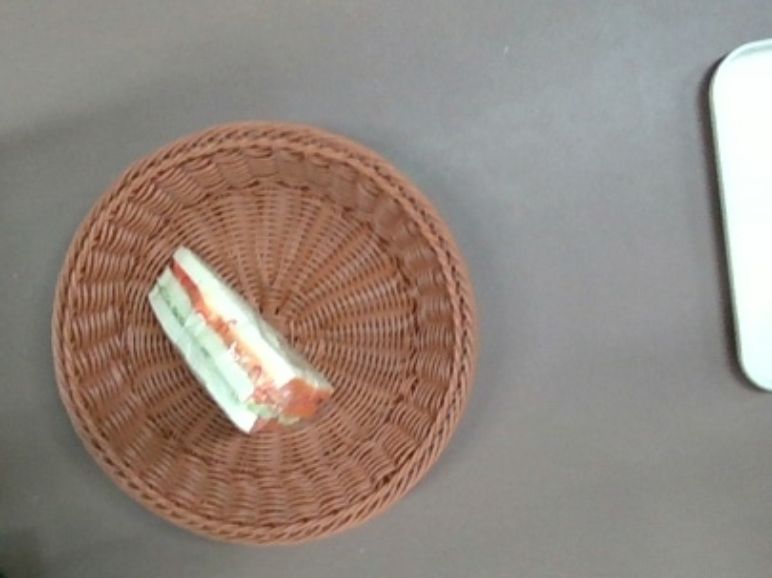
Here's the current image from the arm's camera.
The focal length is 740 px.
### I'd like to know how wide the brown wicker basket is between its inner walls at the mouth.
~274mm

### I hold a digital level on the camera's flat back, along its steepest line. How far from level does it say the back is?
~6 degrees

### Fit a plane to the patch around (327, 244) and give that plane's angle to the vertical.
~86 degrees

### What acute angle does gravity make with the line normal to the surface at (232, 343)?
~44 degrees

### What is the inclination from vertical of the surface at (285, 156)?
~27 degrees

